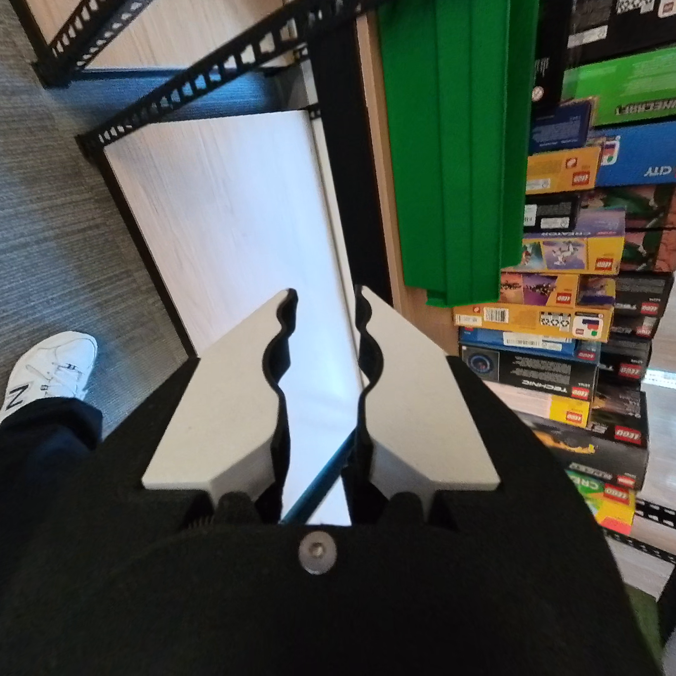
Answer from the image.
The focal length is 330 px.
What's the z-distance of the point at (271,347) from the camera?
3.9 inches
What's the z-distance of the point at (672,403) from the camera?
33.0 inches
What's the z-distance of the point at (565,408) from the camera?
21.5 inches
